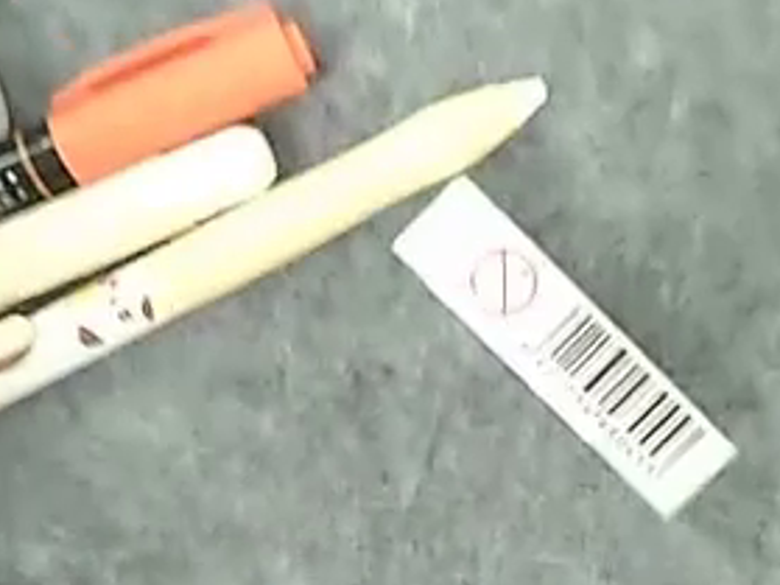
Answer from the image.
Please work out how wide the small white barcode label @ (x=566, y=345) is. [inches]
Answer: 0.6
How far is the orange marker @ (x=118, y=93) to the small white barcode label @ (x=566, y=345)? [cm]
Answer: 7.6
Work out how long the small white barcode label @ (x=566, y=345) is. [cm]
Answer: 5.8
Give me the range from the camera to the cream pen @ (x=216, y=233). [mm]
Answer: 189
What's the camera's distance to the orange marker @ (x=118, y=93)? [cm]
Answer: 18.6
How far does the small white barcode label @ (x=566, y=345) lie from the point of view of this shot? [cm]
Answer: 18.5
